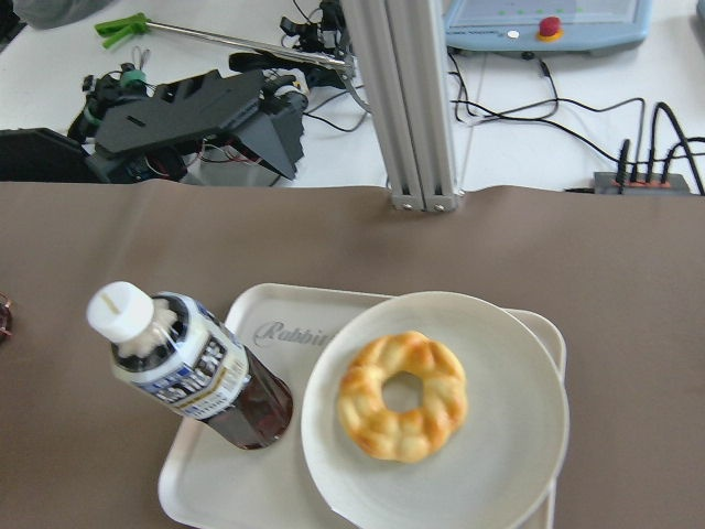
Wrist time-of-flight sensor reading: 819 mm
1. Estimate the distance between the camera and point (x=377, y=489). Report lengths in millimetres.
About 387 mm from the camera.
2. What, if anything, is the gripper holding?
Nothing visible.
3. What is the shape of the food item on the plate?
The food item is shaped like a ring with a hole in its centre.
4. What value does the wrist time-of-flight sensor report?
The wrist time-of-flight sensor reports 819 mm.
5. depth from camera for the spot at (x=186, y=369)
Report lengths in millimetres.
It's 301 mm away.
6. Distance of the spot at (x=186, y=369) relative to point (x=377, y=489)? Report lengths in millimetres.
Estimated: 181 mm.
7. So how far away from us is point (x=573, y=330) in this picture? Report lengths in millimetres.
I'd estimate 419 mm.
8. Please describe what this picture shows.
The picture shows a brown-covered surface with a tray, a bottle of dark liquid and a white plate bearing a piece of food, while robotic equipment and cables lie on a white surface beyond.
